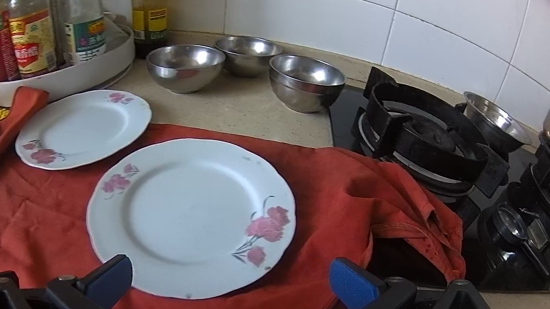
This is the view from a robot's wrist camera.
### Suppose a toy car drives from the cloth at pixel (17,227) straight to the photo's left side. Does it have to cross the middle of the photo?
no

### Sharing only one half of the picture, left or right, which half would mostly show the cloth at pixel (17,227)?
left

